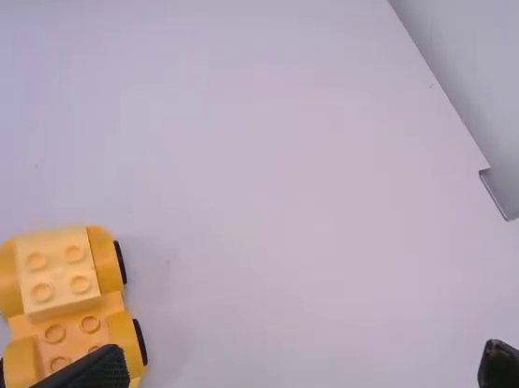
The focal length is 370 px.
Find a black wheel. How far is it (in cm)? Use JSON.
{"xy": [137, 326], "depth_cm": 20.2}
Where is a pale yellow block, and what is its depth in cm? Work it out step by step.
Pixel: (53, 261)
Endpoints: (50, 232), (63, 313)
Apparent size = √((63 - 50)² + (313 - 232)²) = 82 px
True size ≈ 4.2 cm
Depth = focal length · true size / apparent size = 370 · 4.2 / 82 = 19.0 cm
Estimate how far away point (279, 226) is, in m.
0.28
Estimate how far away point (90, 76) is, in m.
0.27
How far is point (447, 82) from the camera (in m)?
0.48
